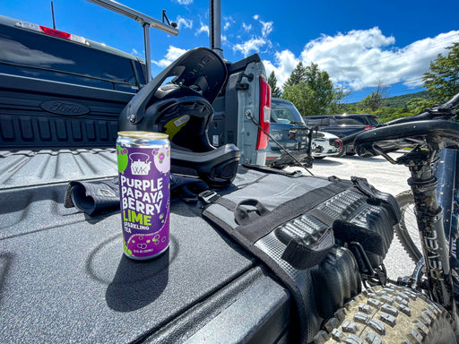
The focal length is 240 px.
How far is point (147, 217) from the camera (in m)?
0.290
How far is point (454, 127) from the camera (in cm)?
31.2
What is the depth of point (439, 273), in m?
0.391
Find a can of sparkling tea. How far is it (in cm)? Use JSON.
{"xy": [144, 193], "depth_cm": 28.8}
